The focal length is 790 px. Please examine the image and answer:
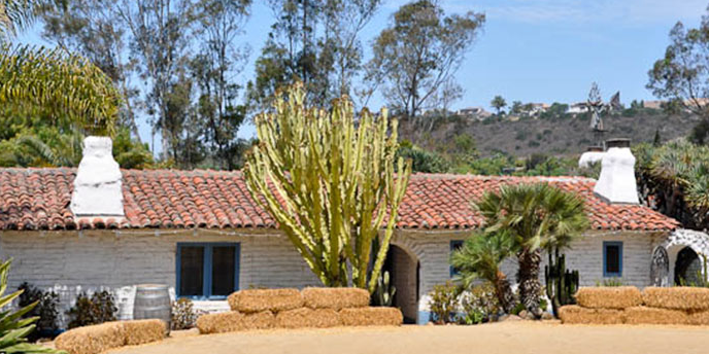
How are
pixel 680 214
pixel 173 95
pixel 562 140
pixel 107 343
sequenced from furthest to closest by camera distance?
pixel 562 140 > pixel 173 95 > pixel 680 214 > pixel 107 343

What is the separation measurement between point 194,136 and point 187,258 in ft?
73.5

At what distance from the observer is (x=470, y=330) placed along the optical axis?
1521 centimetres

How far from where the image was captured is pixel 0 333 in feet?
35.6

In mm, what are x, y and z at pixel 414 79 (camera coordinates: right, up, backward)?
(3188, 5147, -41910)

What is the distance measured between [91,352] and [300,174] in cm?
544

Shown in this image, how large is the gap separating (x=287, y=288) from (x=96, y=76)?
590cm

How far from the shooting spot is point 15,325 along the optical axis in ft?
36.8

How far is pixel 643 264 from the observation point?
1966cm

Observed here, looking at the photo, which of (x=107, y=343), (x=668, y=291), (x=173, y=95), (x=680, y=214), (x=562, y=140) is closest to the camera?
(x=107, y=343)

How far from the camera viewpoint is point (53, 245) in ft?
53.9

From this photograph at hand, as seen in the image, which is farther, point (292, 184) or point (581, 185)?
point (581, 185)

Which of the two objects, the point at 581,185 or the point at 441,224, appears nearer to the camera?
the point at 441,224

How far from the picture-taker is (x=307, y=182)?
52.6ft

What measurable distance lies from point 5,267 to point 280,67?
29578mm

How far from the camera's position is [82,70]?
13851 millimetres

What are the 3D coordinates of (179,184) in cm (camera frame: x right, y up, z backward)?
(-425, -19, -1936)

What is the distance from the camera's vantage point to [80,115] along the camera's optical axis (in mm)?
13955

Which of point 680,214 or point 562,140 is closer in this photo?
point 680,214

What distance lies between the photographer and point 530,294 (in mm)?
16834

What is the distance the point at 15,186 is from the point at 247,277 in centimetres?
565

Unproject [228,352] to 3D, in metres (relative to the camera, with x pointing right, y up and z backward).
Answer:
(-2.03, -2.83, -12.79)

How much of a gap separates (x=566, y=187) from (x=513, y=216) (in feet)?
19.7
